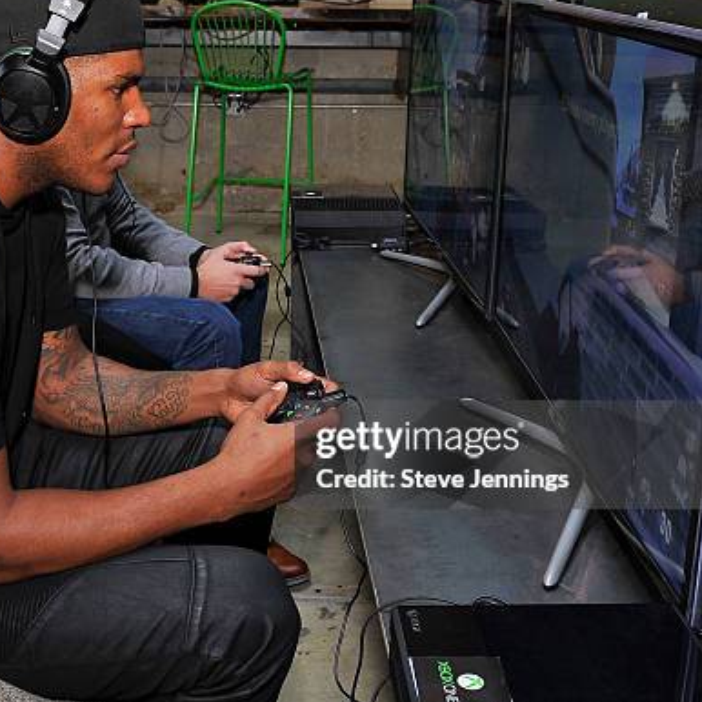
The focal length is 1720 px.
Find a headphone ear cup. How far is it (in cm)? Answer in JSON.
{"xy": [28, 97], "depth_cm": 170.3}
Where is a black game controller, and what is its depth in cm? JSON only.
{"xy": [306, 402], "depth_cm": 188.9}
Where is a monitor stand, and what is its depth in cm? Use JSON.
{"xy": [579, 499], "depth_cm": 196.2}
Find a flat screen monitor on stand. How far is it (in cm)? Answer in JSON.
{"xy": [455, 133], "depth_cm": 270.1}
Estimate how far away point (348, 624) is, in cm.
242.1
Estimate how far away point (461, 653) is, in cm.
155.3
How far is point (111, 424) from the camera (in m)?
2.08
